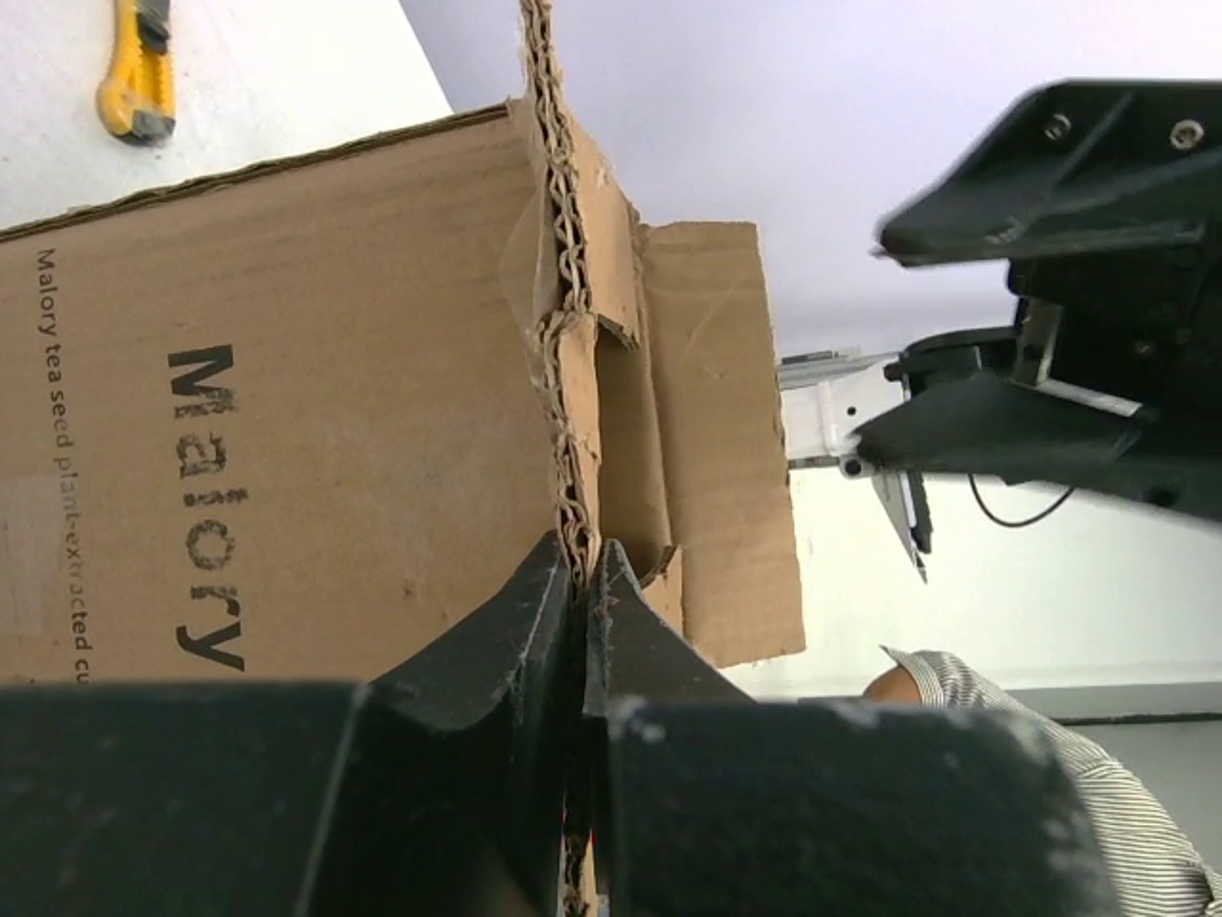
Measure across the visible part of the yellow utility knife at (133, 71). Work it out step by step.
Physical span ≈ 2.7 cm
Edges: (109, 71), (170, 71)
Span in the image = 170 − 109 = 61 px
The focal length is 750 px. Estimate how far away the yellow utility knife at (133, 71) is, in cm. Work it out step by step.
Distance = focal length × physical span / span in the image = 750 × 2.7 / 61 = 33.2 cm
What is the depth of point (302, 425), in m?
0.184
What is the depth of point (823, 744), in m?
0.032
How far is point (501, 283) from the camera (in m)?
0.171
